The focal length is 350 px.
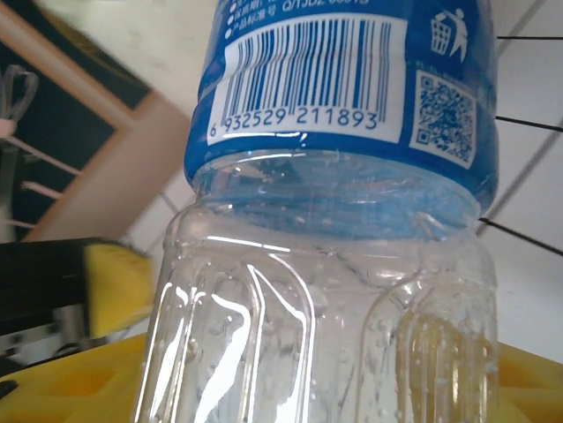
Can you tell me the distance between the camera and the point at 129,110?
2.110 feet

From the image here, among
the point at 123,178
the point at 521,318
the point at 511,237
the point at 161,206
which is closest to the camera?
the point at 521,318

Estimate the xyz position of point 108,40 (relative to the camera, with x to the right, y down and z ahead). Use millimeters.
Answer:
(-132, -130, 264)

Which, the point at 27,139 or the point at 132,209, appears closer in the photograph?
the point at 27,139

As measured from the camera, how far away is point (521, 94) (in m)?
0.326

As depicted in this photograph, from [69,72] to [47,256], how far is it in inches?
19.39

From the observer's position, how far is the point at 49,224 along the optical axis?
64.0 cm

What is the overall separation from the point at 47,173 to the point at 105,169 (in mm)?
94

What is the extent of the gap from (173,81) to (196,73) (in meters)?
0.026

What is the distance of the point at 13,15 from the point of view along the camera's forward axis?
51.5 cm

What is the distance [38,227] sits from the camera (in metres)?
0.632

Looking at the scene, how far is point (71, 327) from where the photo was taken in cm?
21.9

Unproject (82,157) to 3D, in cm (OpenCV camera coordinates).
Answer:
(-36.2, -9.8, 63.0)

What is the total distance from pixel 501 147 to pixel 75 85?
0.630 m

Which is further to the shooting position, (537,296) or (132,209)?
(132,209)

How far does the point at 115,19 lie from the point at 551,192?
34.7 centimetres

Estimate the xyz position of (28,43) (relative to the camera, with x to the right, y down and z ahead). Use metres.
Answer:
(-0.389, -0.258, 0.535)

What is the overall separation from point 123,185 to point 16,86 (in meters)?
0.227

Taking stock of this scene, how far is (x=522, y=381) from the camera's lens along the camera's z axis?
0.065m

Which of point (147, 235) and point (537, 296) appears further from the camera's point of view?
point (147, 235)

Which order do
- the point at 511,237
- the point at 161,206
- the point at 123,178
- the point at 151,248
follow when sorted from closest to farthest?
1. the point at 511,237
2. the point at 151,248
3. the point at 161,206
4. the point at 123,178

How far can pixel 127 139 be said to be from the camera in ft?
2.162

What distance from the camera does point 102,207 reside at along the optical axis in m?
0.678
